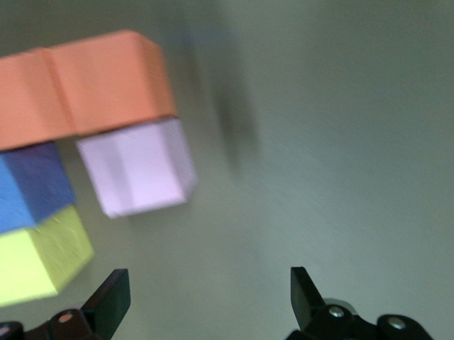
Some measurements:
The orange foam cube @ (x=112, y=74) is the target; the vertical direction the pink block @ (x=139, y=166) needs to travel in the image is up.
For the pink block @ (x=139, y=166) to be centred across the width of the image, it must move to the right.
